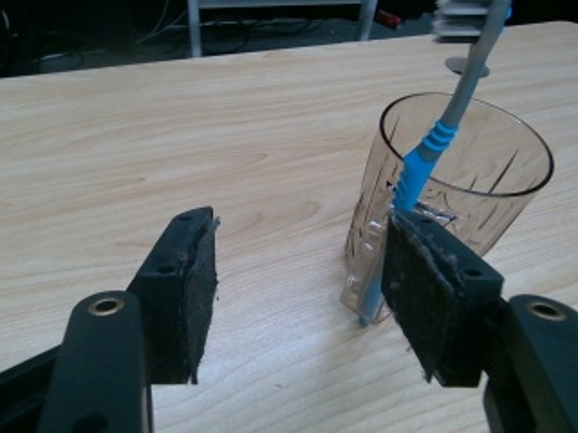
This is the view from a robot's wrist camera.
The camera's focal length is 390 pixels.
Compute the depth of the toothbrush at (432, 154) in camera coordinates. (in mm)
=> ~143mm
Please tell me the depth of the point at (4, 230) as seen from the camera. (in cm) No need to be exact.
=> ~24cm
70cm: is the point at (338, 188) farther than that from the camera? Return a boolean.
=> false
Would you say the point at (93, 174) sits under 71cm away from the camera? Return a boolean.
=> true
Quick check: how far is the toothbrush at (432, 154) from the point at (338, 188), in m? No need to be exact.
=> ~0.16m
